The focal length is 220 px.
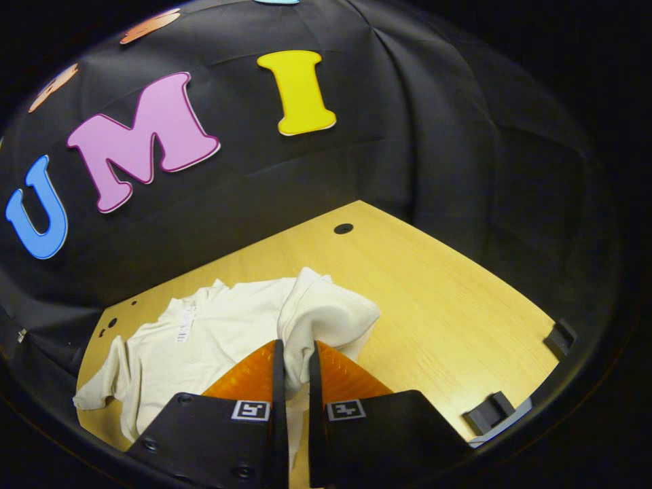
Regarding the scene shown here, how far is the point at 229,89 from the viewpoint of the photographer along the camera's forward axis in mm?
360

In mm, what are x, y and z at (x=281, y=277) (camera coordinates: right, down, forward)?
(-98, 83, 473)

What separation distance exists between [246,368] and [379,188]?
2.430 feet

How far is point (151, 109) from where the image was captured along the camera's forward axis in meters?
0.282

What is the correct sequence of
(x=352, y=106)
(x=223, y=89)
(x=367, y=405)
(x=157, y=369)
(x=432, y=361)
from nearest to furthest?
(x=367, y=405) → (x=432, y=361) → (x=157, y=369) → (x=223, y=89) → (x=352, y=106)

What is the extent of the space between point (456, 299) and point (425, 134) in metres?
0.568

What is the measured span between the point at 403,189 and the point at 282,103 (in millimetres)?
503

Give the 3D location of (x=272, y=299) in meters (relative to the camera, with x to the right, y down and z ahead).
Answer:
(-0.095, 0.113, 0.378)

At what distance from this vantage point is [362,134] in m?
0.599

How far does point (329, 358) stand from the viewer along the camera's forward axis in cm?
10.7

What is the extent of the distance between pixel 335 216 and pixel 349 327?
0.547 metres

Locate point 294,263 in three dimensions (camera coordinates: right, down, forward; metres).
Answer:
(-0.074, 0.052, 0.509)

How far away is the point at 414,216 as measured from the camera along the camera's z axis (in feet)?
2.457

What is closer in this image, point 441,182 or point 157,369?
point 157,369

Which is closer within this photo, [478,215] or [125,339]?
[125,339]

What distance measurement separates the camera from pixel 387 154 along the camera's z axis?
663 mm

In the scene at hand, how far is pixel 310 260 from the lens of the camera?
0.503 m

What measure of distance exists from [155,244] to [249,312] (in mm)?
392

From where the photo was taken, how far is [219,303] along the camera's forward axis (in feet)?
1.368

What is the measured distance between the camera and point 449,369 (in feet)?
0.676

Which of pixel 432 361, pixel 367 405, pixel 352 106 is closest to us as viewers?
pixel 367 405

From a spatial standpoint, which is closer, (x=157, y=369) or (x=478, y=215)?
(x=157, y=369)

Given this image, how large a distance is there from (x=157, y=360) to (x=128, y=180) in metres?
0.482
